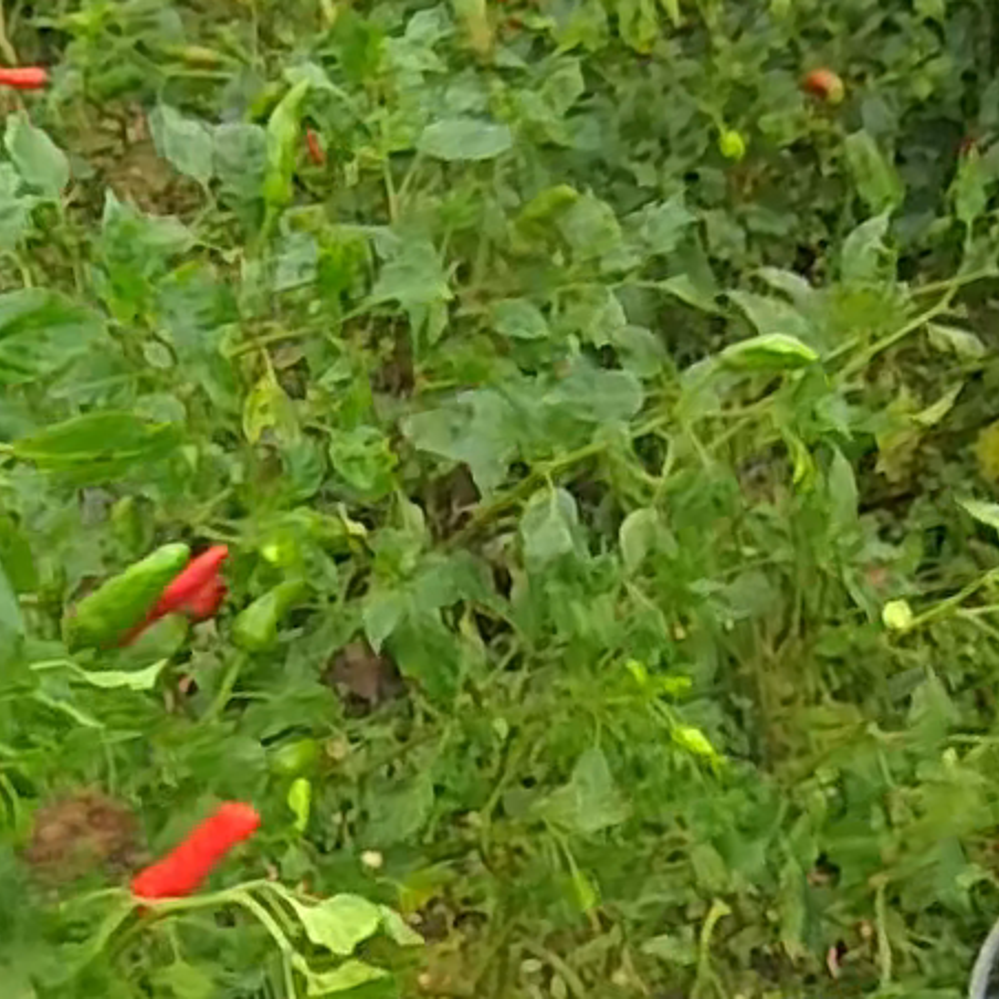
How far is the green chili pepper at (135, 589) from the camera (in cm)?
31.9
